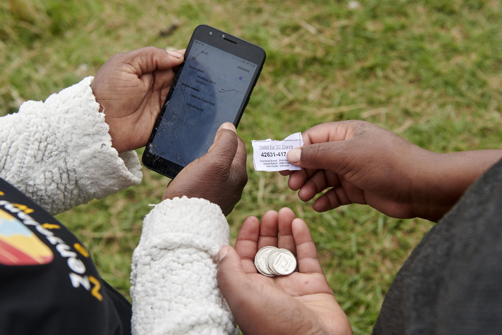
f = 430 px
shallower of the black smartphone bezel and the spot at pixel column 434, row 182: spot at pixel column 434, row 182
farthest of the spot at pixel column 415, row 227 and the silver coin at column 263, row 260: spot at pixel column 415, row 227
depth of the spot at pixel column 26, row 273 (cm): 22.7
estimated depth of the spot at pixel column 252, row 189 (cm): 53.3
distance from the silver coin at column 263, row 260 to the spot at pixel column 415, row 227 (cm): 23.8
